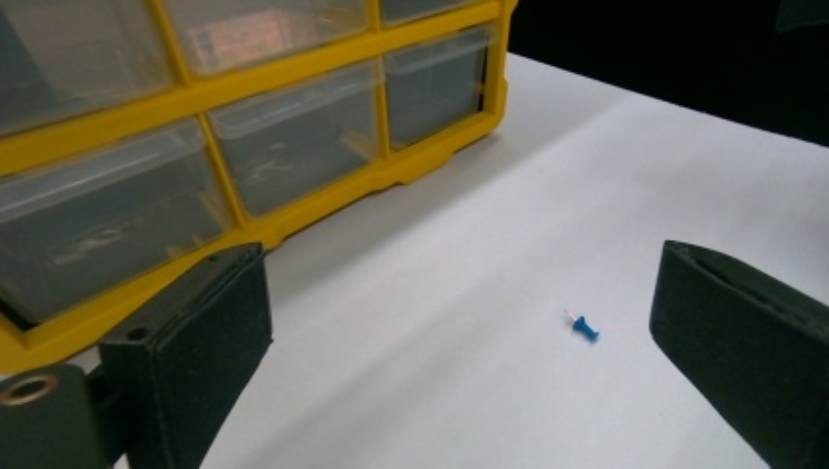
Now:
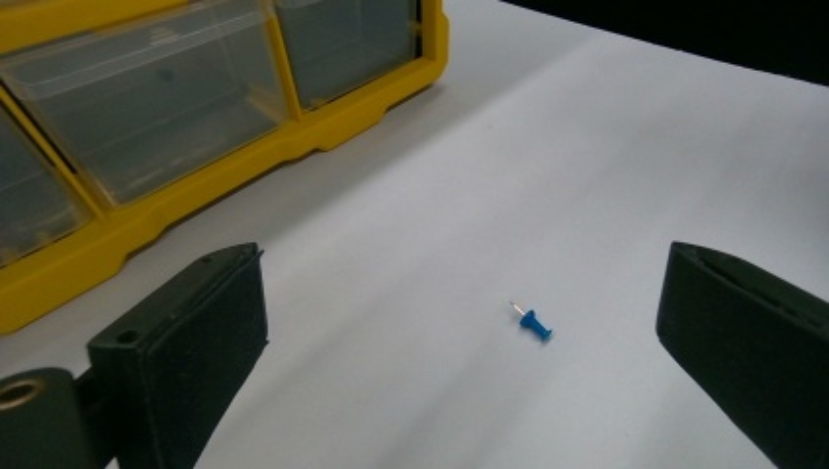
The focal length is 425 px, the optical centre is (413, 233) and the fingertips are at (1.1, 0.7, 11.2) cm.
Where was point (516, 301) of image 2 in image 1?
[569, 309]
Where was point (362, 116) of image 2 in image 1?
[435, 157]
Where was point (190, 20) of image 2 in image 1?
[330, 84]
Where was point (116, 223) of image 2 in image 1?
[252, 232]
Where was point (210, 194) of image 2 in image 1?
[316, 214]
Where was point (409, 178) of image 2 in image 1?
[475, 210]
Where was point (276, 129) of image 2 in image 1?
[369, 166]
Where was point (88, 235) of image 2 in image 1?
[232, 240]
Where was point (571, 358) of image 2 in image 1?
[616, 355]
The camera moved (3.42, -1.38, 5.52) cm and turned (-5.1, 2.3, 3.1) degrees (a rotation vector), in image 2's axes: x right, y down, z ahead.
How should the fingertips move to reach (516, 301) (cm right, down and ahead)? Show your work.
Match in image 1: (569, 309)
Lens distortion: small
Corrected for the turn = (569, 309) rotated by (5.1, -2.3, -3.1) degrees = (551, 262)
Shift in y = 262 - 301 = -39 px
Pixels from centre = 262 - 233 = 29 px
Depth = (focal length * move down - pixels from centre * move ahead) / shift = (425 * (-1.38) - 29 * 5.52) / (-39) = (-586.5 - 160.08) / (-39) = -746.58 / (-39) = 19.1 cm
Right of the camera = (x - centre x) * depth / focal length = (516 - 413) * 19.1 / 425 = 4.6 cm
Down from the camera = (y - centre y) * depth / focal length = (301 - 233) * 19.1 / 425 = 3.1 cm
From the fingertips = (right, down, depth) - fingertips = (4.6, 3.1, 19.1) - (1.1, 0.7, 11.2) = (3.5, 2.4, 7.9) cm
If I closed now, would that point be between the fingertips? no
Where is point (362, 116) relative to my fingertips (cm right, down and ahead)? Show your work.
Match in image 1: (435, 157)
Lens distortion: small
Corrected for the turn = (435, 157) rotated by (5.1, -2.3, -3.1) degrees = (413, 117)
Shift in x = 413 - 362 = 51 px
Pixels from centre = 413 - 413 = 0 px
Depth = (focal length * move right - pixels from centre * move ahead) / shift = (425 * 3.42 - 0 * 5.52) / 51 = (1453.5 - 0) / 51 = 1453.5 / 51 = 28.5 cm
Right of the camera = (x - centre x) * depth / focal length = (362 - 413) * 28.5 / 425 = -3.4 cm
Down from the camera = (y - centre y) * depth / focal length = (116 - 233) * 28.5 / 425 = -7.8 cm
From the fingertips = (right, down, depth) - fingertips = (-3.4, -7.8, 28.5) - (1.1, 0.7, 11.2) = (-4.5, -8.5, 17.3) cm
If I closed now, would that point be between the fingertips? no
